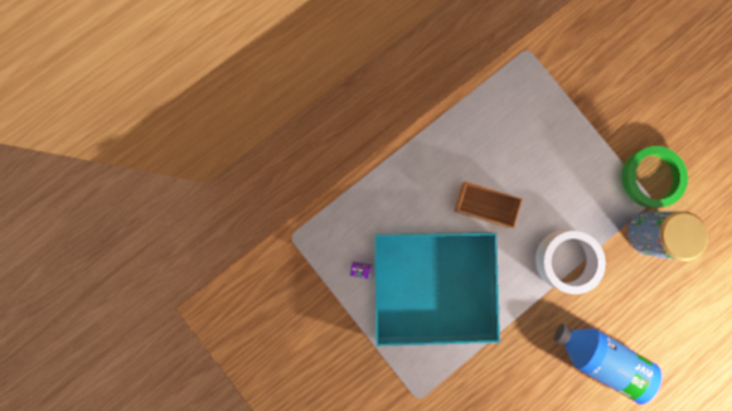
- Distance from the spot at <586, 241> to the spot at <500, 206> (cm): 14.5
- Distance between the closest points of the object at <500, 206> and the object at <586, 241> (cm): 6.0
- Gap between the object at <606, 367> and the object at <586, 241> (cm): 5.1
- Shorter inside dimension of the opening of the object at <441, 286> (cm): 16.1
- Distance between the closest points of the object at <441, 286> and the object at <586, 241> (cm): 7.5
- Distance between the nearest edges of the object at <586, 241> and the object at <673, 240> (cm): 6.6
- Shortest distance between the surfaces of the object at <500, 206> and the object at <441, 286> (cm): 1.5
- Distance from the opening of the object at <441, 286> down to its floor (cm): 4.7
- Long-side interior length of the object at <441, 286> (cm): 18.5
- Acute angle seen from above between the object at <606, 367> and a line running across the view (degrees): 30
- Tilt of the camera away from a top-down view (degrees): 2
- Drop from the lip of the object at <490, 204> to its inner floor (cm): 4.2
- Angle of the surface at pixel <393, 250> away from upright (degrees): 90
